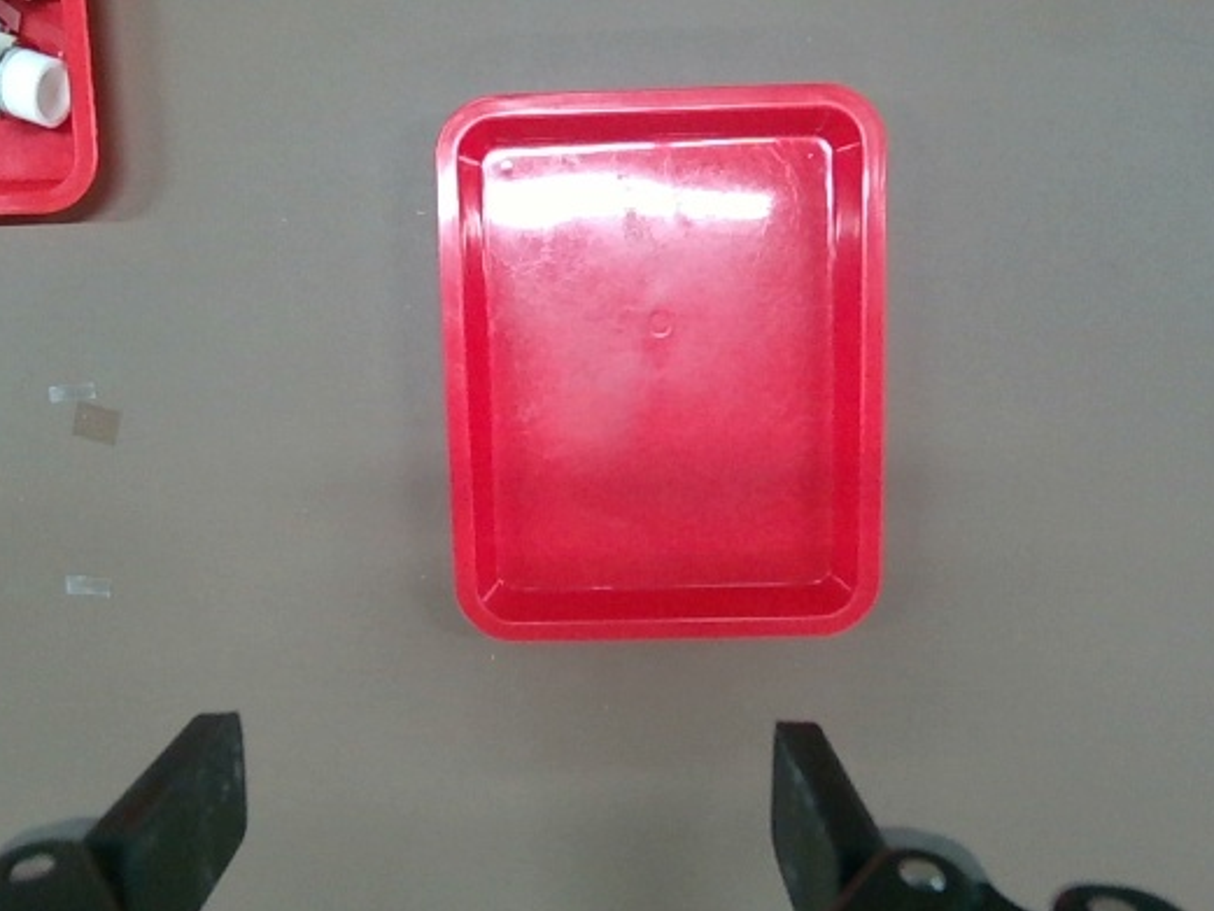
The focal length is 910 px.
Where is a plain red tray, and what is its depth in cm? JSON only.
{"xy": [667, 255], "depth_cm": 56.3}
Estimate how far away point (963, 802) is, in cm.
60.1
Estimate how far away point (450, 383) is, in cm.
54.6
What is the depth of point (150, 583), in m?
0.602
